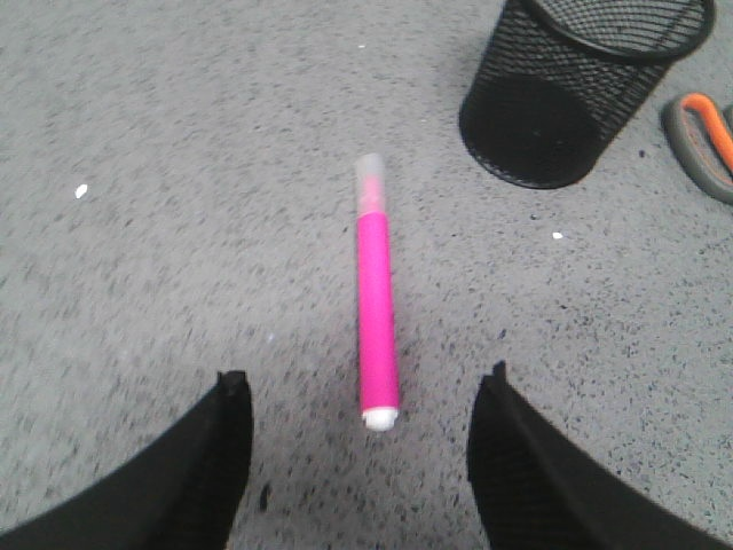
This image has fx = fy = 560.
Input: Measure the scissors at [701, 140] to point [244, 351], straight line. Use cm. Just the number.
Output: 28.4
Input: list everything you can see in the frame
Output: A pen-like stick, a mesh cup, part of a looped handle at the right edge, and two gripper fingers on a speckled surface.
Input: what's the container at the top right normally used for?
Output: It's normally used to hold pens and other stationery.
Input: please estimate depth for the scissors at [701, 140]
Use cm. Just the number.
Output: 33.3
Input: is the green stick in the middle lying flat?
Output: Yes, but it's pink, not green.
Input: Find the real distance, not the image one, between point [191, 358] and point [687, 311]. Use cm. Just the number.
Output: 23.5
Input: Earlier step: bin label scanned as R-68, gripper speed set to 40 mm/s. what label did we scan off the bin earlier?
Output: R-68
